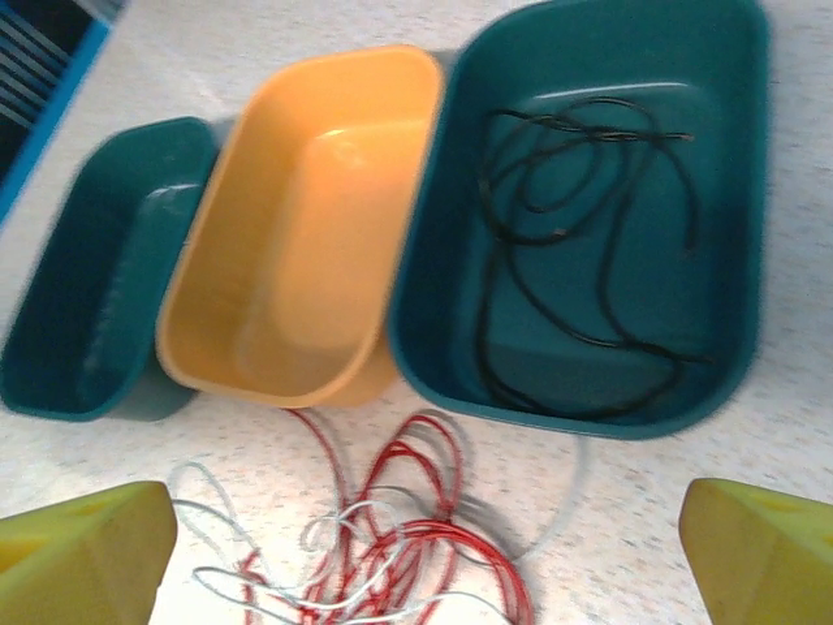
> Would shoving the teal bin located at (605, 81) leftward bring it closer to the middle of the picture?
yes
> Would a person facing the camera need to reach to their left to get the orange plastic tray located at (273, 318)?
no
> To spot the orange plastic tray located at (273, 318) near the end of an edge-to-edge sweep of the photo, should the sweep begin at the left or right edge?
right
